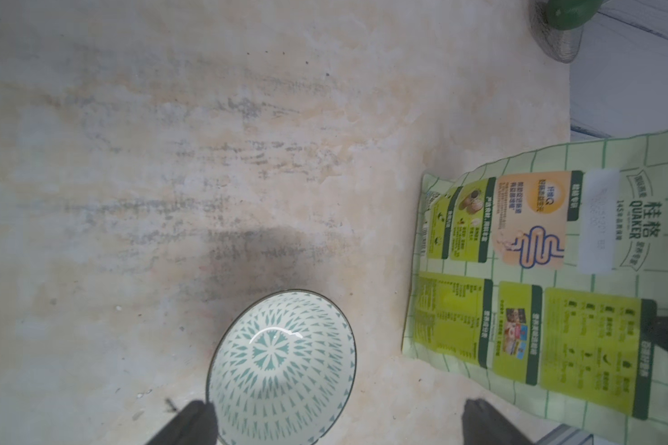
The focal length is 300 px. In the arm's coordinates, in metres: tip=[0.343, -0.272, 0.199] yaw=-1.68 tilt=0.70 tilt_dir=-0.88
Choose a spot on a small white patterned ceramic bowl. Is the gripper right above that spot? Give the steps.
Small white patterned ceramic bowl: pixel (281, 375)
Spot straight below the gripper: (216, 302)
Offset right in the picture ≈ 0.052 m
Offset up in the picture ≈ -0.063 m
Picture right, in the arm's axes = (cos(yaw), sin(yaw)) = (cos(-1.68), sin(-1.68)) = (-0.109, -0.994)
Picture up, in the arm's axes = (-sin(yaw), cos(yaw)) = (0.994, -0.109)
Move = offset right × picture right + offset up × picture up = 0.052 × (-0.109, -0.994) + (-0.063) × (0.994, -0.109) = (-0.068, -0.045) m
Goal = tip + move = (0.343, -0.272) + (-0.068, -0.045) = (0.275, -0.317) m
Length of the move = √((-0.068)² + (-0.045)²) = 0.082 m
Lined up (within 0.02 m)? 0.082 ≥ 0.02, so no
